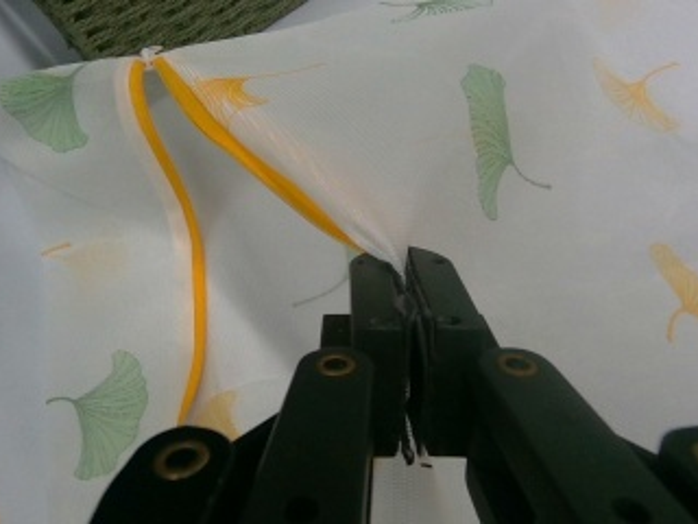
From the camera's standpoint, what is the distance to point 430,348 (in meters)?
0.081

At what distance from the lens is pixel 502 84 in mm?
272

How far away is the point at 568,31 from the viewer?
0.287m

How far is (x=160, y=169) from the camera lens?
26.0 centimetres

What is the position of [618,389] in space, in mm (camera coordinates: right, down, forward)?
(117, 56, 204)

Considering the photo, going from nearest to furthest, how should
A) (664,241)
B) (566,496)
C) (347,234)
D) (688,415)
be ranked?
(566,496) < (347,234) < (688,415) < (664,241)

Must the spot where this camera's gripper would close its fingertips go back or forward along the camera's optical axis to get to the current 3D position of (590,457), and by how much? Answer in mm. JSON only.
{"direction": "back", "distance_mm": 58}

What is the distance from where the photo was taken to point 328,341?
0.092 m

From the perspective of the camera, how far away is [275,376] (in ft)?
0.725

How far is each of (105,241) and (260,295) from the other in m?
0.098

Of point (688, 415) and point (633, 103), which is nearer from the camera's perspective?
point (688, 415)

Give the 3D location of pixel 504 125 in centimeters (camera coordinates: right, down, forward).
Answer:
(8.7, -7.6, 26.3)

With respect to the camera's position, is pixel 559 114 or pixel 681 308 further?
pixel 559 114

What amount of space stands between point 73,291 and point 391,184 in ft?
0.581

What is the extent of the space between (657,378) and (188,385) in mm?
211

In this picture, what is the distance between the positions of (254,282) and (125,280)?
71 mm

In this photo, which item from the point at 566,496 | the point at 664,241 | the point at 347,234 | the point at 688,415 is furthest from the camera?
the point at 664,241

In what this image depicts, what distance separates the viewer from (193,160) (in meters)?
0.273

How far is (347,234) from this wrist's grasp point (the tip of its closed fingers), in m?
0.042

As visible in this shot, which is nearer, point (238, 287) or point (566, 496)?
point (566, 496)

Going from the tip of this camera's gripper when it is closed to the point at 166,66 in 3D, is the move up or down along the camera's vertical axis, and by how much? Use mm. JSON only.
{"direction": "up", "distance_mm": 90}

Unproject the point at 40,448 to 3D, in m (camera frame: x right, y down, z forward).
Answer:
(-0.145, 0.088, 0.224)

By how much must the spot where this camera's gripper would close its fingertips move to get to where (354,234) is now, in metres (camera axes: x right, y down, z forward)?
(-0.009, -0.015, 0.033)

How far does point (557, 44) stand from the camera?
0.284 m

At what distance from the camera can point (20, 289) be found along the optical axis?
0.851ft

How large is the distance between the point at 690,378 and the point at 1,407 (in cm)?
32.1

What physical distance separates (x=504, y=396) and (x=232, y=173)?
0.758 feet
